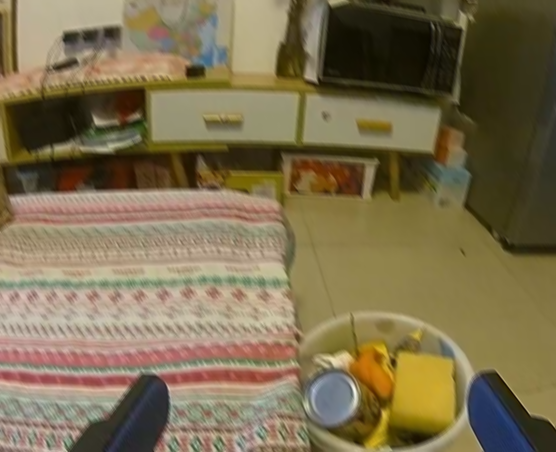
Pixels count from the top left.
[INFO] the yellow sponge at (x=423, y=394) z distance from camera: 0.340 m
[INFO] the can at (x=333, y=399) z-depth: 0.313 m
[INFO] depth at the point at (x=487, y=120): 1.255 m
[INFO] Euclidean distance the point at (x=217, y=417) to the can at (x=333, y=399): 0.097 m
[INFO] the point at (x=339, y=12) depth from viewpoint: 1.069 m
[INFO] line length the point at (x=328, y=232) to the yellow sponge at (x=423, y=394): 0.890 m
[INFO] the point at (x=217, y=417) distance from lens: 0.297 m
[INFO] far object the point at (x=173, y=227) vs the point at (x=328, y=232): the point at (x=328, y=232)
